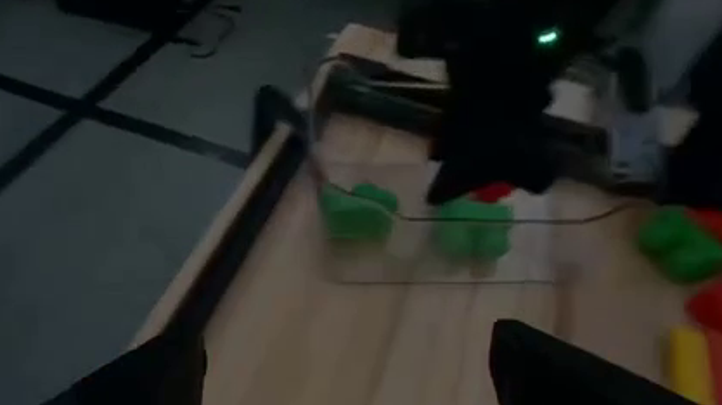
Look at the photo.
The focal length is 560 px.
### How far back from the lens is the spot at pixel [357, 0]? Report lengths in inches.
102.3

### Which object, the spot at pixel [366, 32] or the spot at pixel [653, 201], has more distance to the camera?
spot at pixel [366, 32]

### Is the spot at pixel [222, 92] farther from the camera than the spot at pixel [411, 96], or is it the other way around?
spot at pixel [222, 92]

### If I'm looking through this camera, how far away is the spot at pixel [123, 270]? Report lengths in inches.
54.8

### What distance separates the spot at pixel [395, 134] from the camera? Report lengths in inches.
23.3

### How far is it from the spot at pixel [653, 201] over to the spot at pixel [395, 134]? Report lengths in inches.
10.1

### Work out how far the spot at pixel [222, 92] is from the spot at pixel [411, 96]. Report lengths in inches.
59.2

